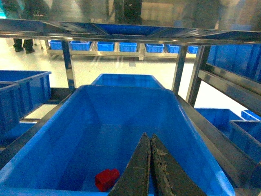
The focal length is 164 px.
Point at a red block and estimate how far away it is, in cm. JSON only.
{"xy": [107, 179], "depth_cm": 37.8}
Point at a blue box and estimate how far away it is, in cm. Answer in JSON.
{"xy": [61, 135], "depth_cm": 40.1}
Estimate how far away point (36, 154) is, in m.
0.295
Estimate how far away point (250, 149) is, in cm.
67.9
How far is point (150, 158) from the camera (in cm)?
8.5
